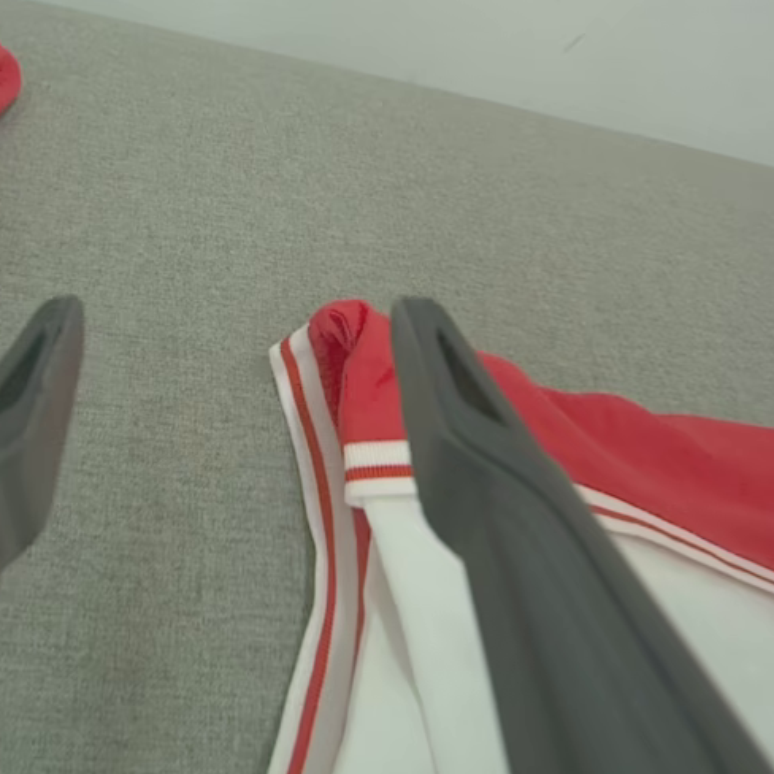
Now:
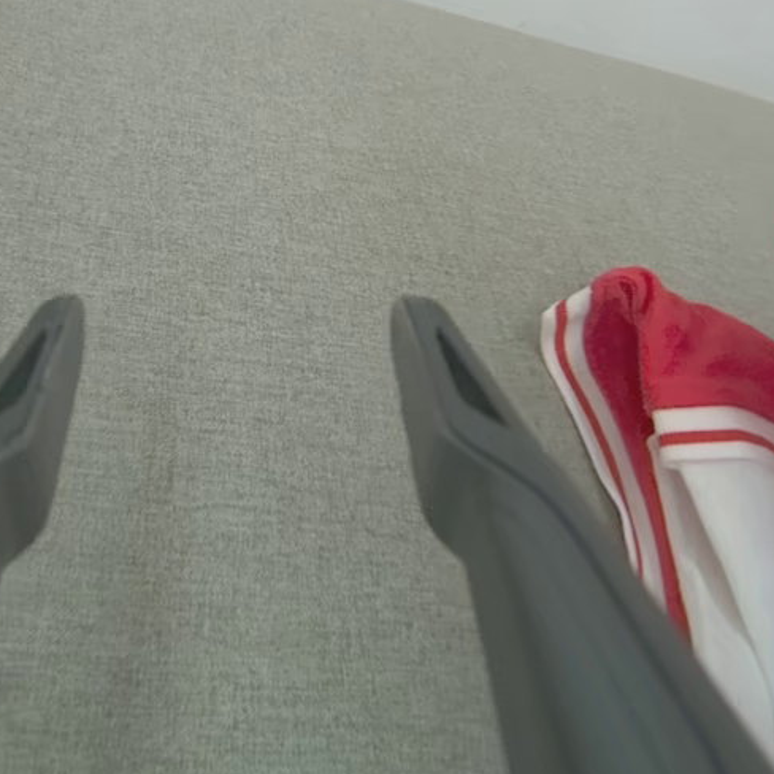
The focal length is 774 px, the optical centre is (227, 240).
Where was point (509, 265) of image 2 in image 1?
[525, 360]
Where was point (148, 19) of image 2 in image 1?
[169, 122]
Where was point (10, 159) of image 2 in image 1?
[42, 270]
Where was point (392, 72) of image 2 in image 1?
[404, 164]
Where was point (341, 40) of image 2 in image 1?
[355, 133]
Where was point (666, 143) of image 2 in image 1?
[677, 224]
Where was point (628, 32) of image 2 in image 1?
[637, 102]
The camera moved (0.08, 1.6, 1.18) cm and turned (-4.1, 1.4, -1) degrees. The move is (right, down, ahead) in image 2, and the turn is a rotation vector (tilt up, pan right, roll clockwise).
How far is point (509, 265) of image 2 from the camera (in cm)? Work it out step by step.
Match in image 1: (525, 360)
Lens distortion: small
Without the rotation = (525, 360) rotated by (4.1, -1.4, 1) degrees = (499, 308)
Shift in y = 308 - 265 = 43 px
Pixels from centre = 308 - 240 = 68 px
Depth = (focal length · move down - pixels from centre · move ahead) / shift = (774 · 1.6 - 68 · 1.18) / 43 = (1238.4 - 80.24) / 43 = 1158.16 / 43 = 26.9 cm
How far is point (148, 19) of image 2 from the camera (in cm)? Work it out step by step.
Match in image 1: (169, 122)
Lens distortion: small
Without the rotation = (169, 122) rotated by (4.1, -1.4, 1) degrees = (152, 63)
Shift in y = 63 - 19 = 44 px
Pixels from centre = 63 - 240 = -177 px
Depth = (focal length · move down - pixels from centre · move ahead) / shift = (774 · 1.6 - (-177) · 1.18) / 44 = (1238.4 - (-208.86)) / 44 = 1447.26 / 44 = 32.9 cm
